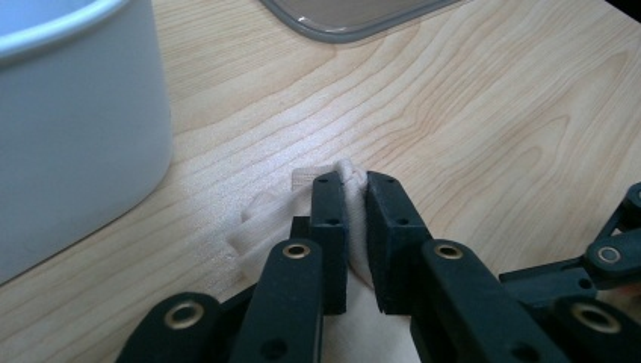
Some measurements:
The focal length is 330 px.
(1) How far is the cloth at [265, 220] from me, looking through this camera (inches)?
Solution: 4.5
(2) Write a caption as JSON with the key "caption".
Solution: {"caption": "Black gripper jaws pinching a pale cloth on a wooden surface"}
(3) Tell me if the point at [41, 312] is beyond 8 inches from the camera. Answer yes or no.
Solution: No.
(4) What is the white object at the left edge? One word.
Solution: Container
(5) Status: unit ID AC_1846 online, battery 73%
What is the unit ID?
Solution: AC_1846
(6) Estimate, in the real 3D scene, the distance from the cloth at [265, 220] to the point at [41, 312]. Answer in inches.
Solution: 2.8
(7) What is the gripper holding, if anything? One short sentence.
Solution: It is holding a pale, crumpled cloth.
